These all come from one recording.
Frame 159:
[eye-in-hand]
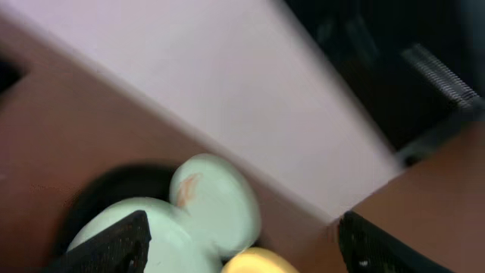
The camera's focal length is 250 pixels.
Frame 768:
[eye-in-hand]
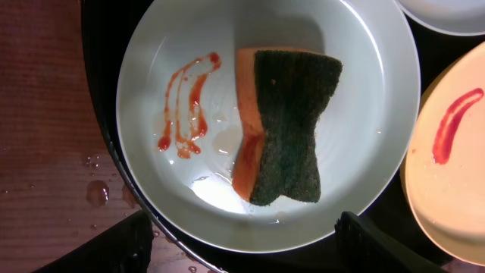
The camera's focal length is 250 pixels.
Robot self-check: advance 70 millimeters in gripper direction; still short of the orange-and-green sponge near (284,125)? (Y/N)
N
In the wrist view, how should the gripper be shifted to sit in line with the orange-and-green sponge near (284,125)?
Adjust 23 millimeters to the right and 18 millimeters up.
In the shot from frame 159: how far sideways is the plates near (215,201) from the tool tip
Looks like 55 millimeters to the left.
